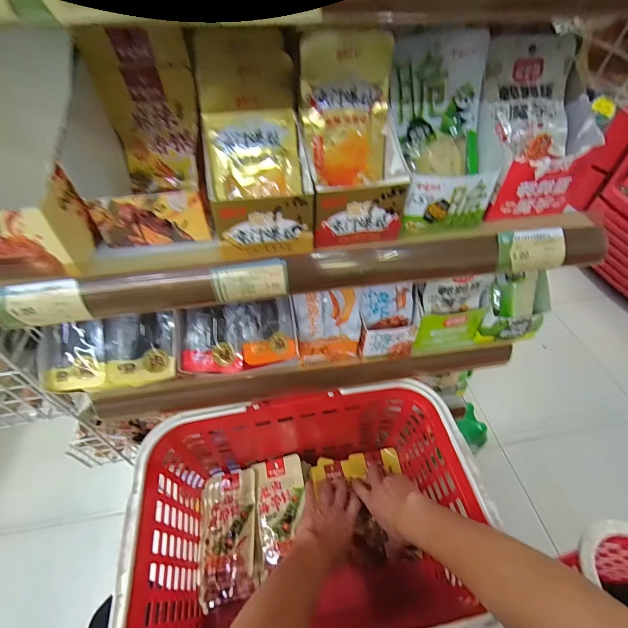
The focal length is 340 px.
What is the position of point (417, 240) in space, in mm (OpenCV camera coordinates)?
(106, -75, 345)

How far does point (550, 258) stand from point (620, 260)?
6.170 feet

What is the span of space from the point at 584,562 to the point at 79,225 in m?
0.655

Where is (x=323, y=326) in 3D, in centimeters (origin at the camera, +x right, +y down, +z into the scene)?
(1.2, 1.5, 41.9)

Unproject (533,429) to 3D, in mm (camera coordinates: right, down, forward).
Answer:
(868, 457, 1333)

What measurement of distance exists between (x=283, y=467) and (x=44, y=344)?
42.2 centimetres

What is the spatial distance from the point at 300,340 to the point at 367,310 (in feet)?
0.310

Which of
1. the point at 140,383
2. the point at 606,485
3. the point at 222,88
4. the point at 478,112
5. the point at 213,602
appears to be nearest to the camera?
the point at 222,88

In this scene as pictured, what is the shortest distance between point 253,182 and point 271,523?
52.9 centimetres

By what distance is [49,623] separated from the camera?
1.045 metres

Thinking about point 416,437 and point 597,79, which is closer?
point 597,79

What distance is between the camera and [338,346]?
0.453m

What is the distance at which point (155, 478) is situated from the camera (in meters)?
0.455

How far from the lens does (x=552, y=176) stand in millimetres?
323

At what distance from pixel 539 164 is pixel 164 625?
655mm

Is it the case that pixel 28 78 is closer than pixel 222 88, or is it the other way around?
pixel 222 88

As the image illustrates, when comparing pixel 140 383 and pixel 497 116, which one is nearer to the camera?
pixel 497 116

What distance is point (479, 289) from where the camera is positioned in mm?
439

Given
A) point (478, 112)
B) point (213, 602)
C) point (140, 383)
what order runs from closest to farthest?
point (478, 112) < point (140, 383) < point (213, 602)

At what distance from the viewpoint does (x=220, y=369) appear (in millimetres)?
394

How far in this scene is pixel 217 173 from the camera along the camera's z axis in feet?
1.002

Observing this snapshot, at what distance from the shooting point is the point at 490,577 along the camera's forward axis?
319 mm

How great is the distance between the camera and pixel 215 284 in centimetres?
30.3
